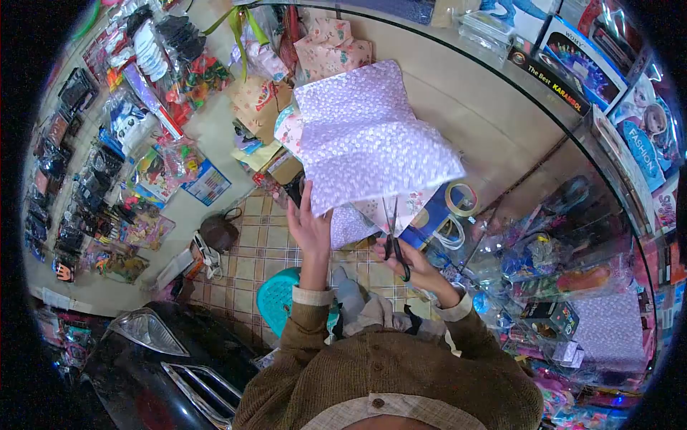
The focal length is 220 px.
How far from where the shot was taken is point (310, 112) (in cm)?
60.9

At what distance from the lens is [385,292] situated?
1366mm

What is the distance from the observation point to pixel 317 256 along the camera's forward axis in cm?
39.4

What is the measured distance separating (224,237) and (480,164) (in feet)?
5.46

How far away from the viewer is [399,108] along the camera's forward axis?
0.58m

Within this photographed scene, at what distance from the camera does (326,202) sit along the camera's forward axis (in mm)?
404

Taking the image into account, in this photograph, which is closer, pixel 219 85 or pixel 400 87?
pixel 400 87

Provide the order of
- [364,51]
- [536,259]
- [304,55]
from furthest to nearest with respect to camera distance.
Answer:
[304,55]
[364,51]
[536,259]

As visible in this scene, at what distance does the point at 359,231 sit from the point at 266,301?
59.7cm

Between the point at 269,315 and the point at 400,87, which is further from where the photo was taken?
the point at 269,315

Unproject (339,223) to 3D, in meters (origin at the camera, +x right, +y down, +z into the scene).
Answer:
(-0.096, 0.054, 1.146)

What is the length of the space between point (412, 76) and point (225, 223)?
1586 millimetres

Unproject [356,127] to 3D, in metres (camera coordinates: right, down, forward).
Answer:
(-0.005, -0.196, 0.476)

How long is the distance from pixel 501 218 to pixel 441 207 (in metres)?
0.20

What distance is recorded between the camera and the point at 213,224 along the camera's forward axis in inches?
55.43

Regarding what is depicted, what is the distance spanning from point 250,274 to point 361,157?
1.38 m

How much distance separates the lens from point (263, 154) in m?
1.08

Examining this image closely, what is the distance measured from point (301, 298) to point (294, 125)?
1.658ft

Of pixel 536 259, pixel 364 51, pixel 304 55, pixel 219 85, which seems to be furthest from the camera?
pixel 219 85

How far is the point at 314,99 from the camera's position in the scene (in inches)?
22.65

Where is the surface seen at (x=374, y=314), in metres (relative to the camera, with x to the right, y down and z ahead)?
(0.036, 0.224, 0.451)

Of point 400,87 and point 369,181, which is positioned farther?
point 400,87

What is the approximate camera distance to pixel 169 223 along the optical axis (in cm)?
109.0
